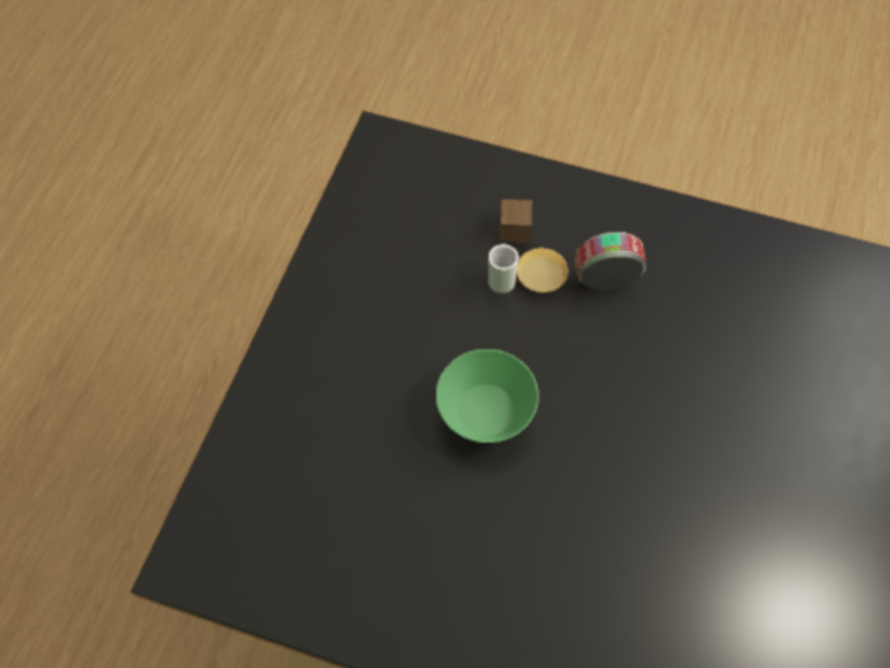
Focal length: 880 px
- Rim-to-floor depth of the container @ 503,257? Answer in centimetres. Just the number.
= 5
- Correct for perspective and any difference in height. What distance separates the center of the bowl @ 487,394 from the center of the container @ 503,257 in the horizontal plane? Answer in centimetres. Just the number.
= 19
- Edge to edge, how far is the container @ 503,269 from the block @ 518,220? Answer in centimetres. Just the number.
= 5
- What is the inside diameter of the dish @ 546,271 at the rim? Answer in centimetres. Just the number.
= 6
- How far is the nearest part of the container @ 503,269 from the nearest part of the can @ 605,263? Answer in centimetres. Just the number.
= 7
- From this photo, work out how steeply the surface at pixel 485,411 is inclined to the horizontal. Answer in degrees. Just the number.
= 0
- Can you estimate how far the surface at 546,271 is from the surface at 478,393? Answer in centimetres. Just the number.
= 20
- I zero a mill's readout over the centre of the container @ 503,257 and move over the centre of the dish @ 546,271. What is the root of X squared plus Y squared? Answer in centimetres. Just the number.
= 5
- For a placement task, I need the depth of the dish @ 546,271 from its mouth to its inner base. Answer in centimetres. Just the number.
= 1
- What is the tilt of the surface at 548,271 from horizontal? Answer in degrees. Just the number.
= 0
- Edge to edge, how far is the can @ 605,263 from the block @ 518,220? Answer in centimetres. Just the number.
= 7
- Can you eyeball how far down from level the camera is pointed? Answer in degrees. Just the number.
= 61
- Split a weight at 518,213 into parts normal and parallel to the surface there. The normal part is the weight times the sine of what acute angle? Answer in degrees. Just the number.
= 90
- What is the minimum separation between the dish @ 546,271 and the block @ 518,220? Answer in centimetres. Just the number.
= 2
